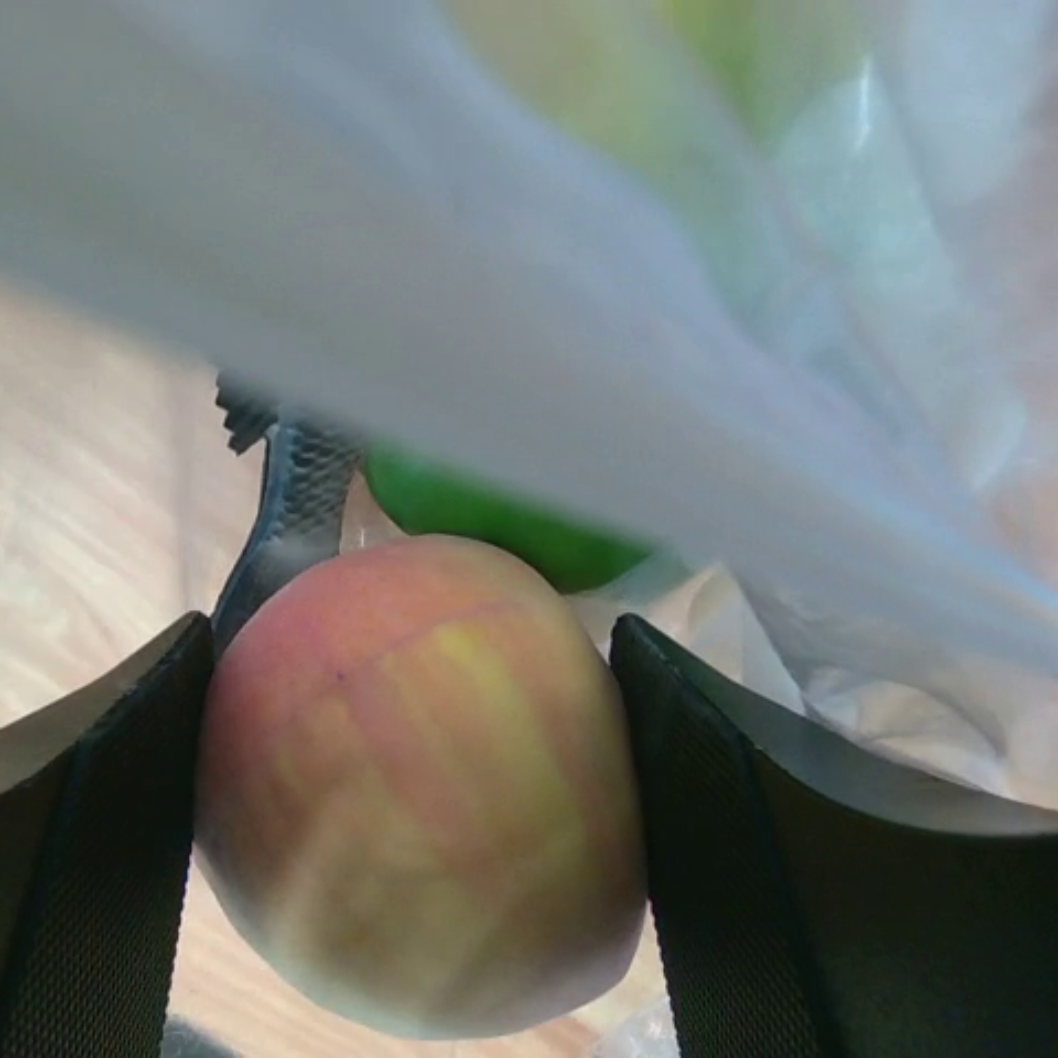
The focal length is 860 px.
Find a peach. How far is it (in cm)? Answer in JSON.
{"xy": [404, 860], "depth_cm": 10.8}
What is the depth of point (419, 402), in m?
0.22
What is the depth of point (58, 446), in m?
0.22
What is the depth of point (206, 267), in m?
0.21
